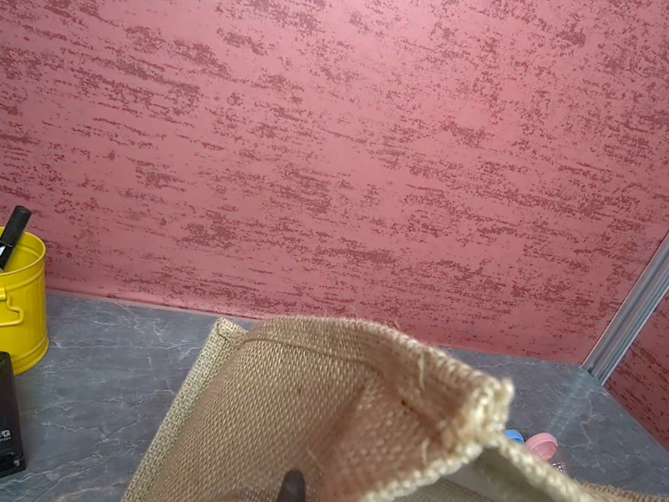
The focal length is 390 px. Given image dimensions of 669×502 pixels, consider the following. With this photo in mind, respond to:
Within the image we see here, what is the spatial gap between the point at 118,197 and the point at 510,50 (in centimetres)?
53.7

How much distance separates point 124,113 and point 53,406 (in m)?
0.313

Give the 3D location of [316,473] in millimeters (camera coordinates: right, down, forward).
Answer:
(-5, 57, 106)

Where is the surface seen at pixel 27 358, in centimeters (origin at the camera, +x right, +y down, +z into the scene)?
(-31.9, 10.5, 39.4)

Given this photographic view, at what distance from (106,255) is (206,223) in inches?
5.77

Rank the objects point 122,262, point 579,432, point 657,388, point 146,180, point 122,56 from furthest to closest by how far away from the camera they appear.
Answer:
point 657,388, point 579,432, point 122,262, point 146,180, point 122,56

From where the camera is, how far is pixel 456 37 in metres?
0.503

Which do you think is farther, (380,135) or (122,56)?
(380,135)

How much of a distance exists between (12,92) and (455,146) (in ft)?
1.802

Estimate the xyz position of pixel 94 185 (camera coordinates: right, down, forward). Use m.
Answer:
(-0.309, -0.078, 0.498)

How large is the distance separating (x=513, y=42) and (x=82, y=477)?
0.646 m

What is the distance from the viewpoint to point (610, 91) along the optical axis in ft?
1.887

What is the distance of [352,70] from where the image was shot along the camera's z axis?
19.51 inches

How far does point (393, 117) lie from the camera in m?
0.529

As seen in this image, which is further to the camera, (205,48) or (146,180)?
(146,180)

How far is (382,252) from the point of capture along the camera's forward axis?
0.612 m

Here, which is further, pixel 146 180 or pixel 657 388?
pixel 657 388

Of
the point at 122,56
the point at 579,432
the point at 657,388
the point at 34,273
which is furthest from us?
the point at 657,388

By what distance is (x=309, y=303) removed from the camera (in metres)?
0.629

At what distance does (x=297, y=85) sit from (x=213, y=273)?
0.890ft

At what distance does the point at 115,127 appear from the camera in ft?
1.561

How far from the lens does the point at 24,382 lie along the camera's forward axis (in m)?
0.387

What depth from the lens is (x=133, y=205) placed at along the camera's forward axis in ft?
1.695
